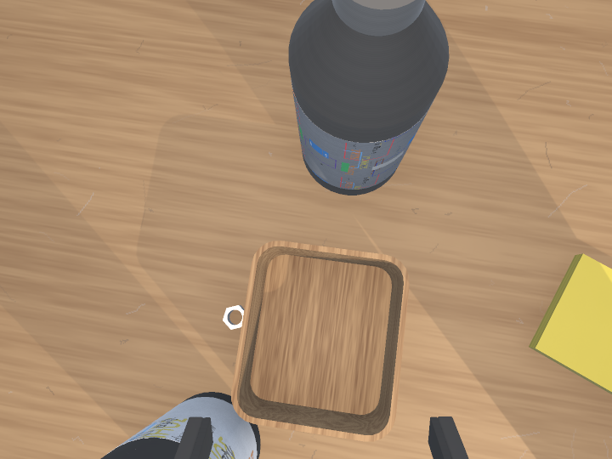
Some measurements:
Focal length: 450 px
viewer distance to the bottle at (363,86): 6.3in.
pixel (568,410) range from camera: 10.1in.
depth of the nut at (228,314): 10.5in.
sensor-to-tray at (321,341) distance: 10.5in.
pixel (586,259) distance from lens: 10.3in.
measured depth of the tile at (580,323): 10.1in.
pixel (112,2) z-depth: 12.2in.
